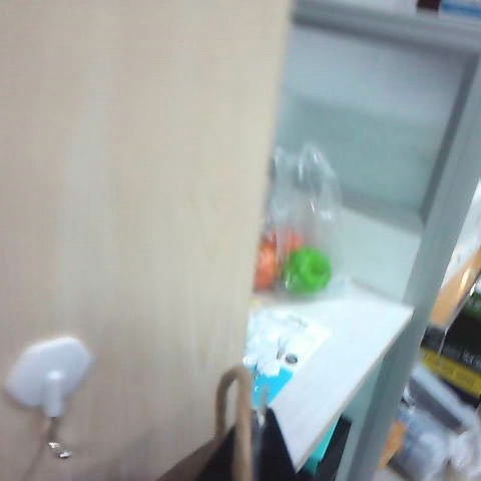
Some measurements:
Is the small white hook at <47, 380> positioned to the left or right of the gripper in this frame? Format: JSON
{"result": "left"}
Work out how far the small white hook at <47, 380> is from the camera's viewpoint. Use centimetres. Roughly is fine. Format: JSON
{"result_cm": 18}
